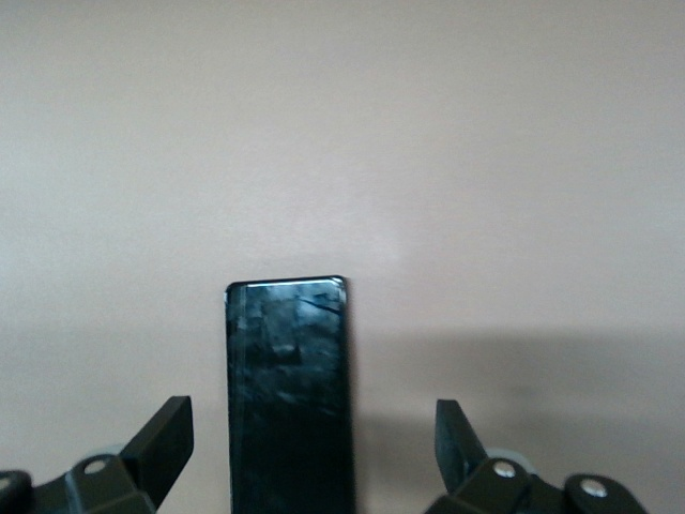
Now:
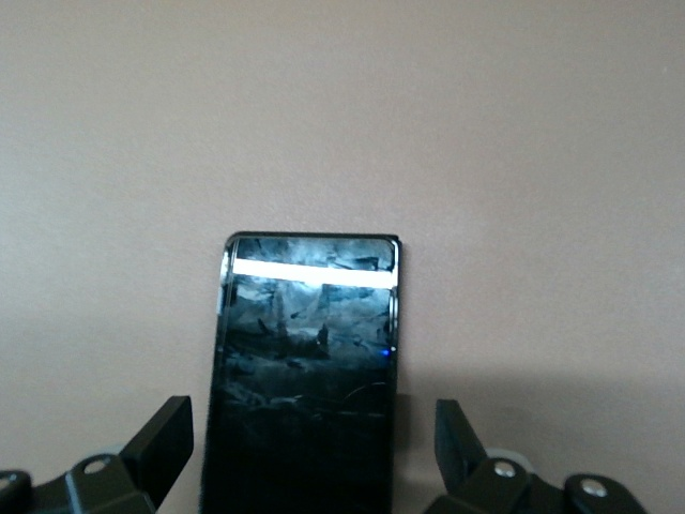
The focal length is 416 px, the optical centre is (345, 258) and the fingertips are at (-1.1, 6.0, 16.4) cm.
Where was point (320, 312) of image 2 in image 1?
[293, 331]
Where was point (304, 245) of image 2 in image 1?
[278, 289]
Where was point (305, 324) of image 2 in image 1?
[285, 343]
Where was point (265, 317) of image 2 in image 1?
[258, 340]
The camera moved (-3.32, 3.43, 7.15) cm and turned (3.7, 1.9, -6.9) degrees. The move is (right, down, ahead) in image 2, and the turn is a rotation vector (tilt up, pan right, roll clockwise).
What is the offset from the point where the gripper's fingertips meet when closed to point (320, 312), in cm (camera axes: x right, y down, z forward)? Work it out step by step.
Match in image 1: (293, 331)
Lens distortion: small
Without the rotation = (293, 331) rotated by (-3.7, -1.9, 6.9) degrees = (268, 352)
Shift in x = 268 - 320 = -52 px
Pixels from centre = 268 - 345 = -77 px
Depth = (focal length * move right - pixels from centre * move ahead) / shift = (416 * (-3.32) - (-77) * 7.15) / (-52) = (-1381.12 - (-550.55)) / (-52) = -830.57 / (-52) = 16.0 cm
Right of the camera = (x - centre x) * depth / focal length = (320 - 345) * 16.0 / 416 = -1.0 cm
Down from the camera = (y - centre y) * depth / focal length = (312 - 258) * 16.0 / 416 = 2.1 cm
From the fingertips = (right, down, depth) - fingertips = (-1.0, 2.1, 16.0) - (-1.1, 6.0, 16.4) = (0.1, -3.9, -0.4) cm
Would closing now pinch that exact spot? no
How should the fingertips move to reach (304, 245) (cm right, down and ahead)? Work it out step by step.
Match in image 1: (278, 289)
Lens distortion: small
Without the rotation = (278, 289) rotated by (-3.7, -1.9, 6.9) degrees = (258, 307)
Shift in y = 307 - 245 = 62 px
Pixels from centre = 307 - 258 = 49 px
Depth = (focal length * move down - pixels from centre * move ahead) / shift = (416 * 3.43 - 49 * 7.15) / 62 = (1426.88 - 350.35) / 62 = 1076.53 / 62 = 17.4 cm
Right of the camera = (x - centre x) * depth / focal length = (304 - 345) * 17.4 / 416 = -1.7 cm
Down from the camera = (y - centre y) * depth / focal length = (245 - 258) * 17.4 / 416 = -0.5 cm
From the fingertips = (right, down, depth) - fingertips = (-1.7, -0.5, 17.4) - (-1.1, 6.0, 16.4) = (-0.6, -6.5, 1.0) cm
Would closing now pinch that exact spot? no
